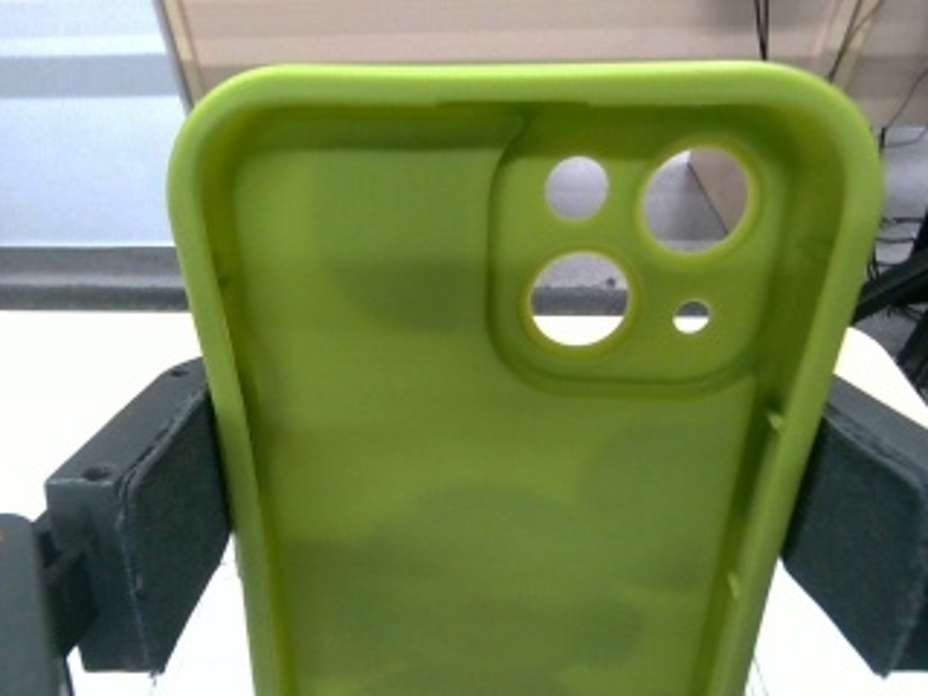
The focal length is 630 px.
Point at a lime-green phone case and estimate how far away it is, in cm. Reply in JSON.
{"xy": [517, 436], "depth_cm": 8.3}
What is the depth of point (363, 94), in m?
0.06
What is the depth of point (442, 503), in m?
0.09
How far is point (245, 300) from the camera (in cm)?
7.7
